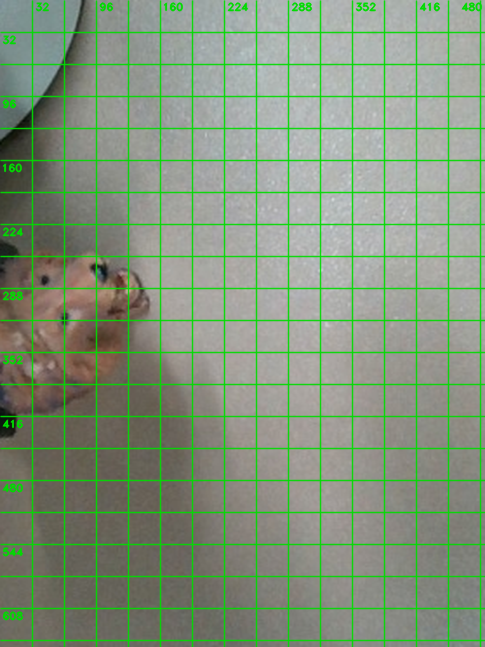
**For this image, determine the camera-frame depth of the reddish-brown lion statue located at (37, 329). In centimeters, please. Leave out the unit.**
12.9

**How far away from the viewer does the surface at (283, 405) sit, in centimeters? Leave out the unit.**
18.4

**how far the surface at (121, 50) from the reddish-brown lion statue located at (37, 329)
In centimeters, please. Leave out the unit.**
11.3

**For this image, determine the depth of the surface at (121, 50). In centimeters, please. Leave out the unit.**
20.6

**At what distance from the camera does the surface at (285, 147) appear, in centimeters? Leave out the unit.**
19.3

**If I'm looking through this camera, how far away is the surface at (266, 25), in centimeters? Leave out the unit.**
19.9

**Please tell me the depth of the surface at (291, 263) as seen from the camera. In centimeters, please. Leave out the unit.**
18.9

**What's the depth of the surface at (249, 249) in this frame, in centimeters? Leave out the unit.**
19.1

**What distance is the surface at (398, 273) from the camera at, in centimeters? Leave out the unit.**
18.3

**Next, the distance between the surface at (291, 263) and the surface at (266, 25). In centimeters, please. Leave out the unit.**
6.9

